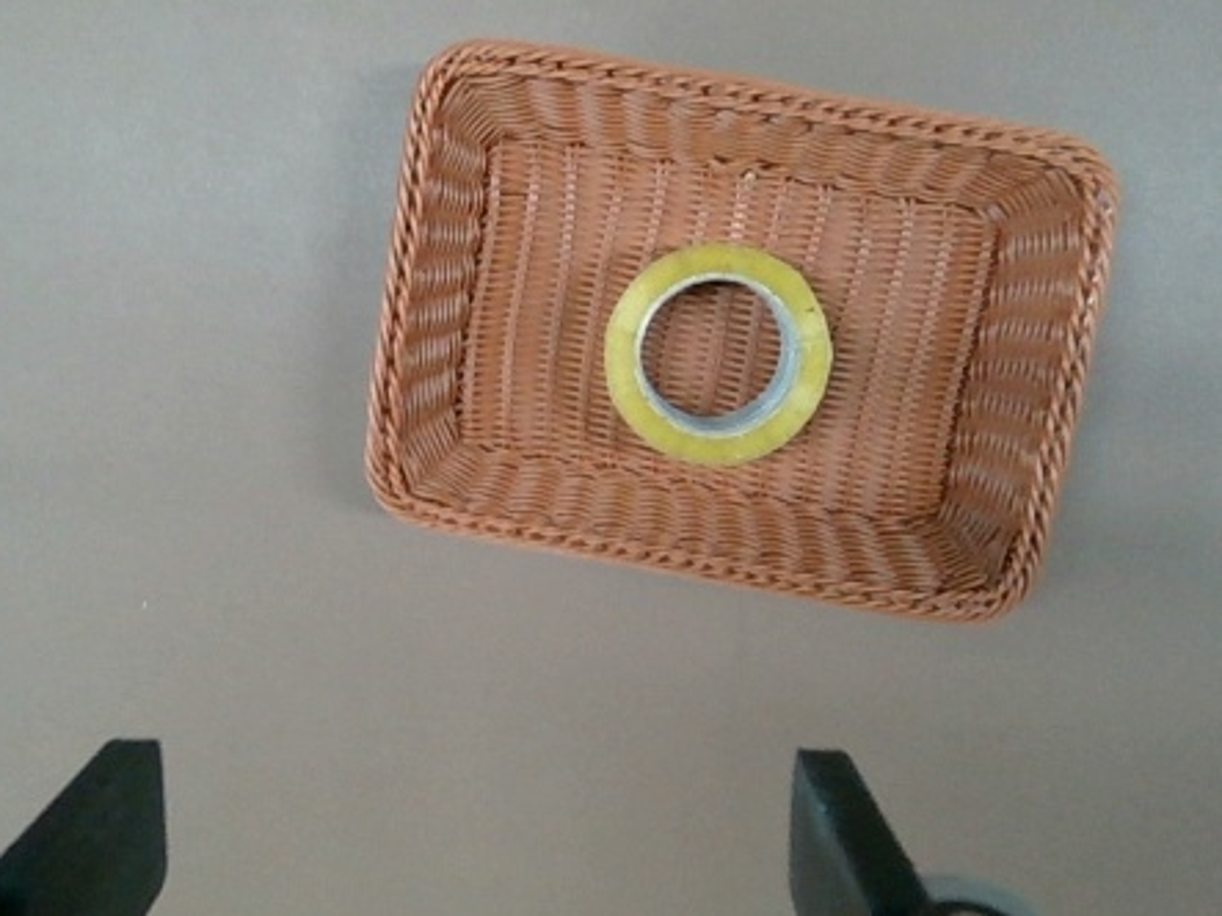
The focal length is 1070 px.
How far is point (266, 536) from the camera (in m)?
0.61
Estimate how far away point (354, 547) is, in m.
0.61
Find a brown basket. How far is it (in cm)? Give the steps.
Position in the image: (953, 238)
Edges: (390, 272), (1080, 390)
Apparent span = √((1080 − 390)² + (390 − 272)²) = 700 px
True span ≈ 34.0 cm
Depth = focal length × true span ÷ apparent span = 1070 × 34.0 ÷ 700 = 52.0 cm
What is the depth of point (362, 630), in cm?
61.8
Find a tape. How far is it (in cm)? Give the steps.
Position in the image: (743, 434)
Edges: (605, 354), (831, 354)
Apparent span = 831 − 605 = 226 px
True span ≈ 11.3 cm
Depth = focal length × true span ÷ apparent span = 1070 × 11.3 ÷ 226 = 53.5 cm
